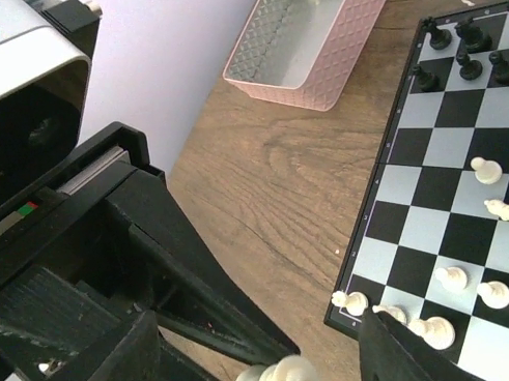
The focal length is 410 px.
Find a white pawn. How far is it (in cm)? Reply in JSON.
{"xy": [487, 170], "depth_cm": 26.1}
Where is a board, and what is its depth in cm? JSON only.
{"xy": [425, 220], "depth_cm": 29.5}
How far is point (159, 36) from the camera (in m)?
0.658
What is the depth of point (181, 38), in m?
0.679
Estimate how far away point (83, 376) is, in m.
0.064
